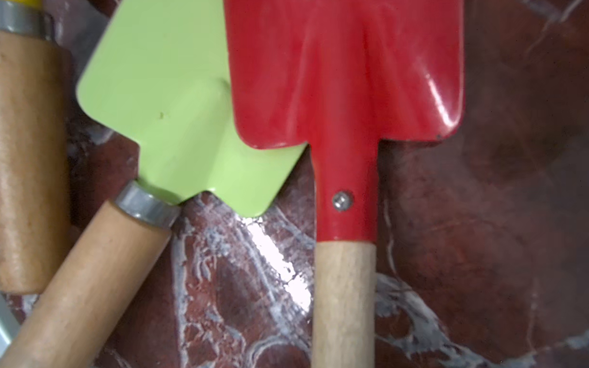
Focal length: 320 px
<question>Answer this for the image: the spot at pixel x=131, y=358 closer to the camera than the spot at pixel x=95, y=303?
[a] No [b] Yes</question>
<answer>a</answer>
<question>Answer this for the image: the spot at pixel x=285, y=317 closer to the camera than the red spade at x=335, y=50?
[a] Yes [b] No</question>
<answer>b</answer>
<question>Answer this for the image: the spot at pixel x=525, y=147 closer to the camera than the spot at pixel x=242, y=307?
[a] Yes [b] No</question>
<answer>a</answer>
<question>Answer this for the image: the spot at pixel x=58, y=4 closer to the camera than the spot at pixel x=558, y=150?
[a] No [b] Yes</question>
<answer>a</answer>
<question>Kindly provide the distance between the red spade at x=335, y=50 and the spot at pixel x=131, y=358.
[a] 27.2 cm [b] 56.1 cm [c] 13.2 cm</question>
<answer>c</answer>
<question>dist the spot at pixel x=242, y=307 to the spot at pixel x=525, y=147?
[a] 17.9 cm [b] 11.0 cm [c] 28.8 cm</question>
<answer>b</answer>
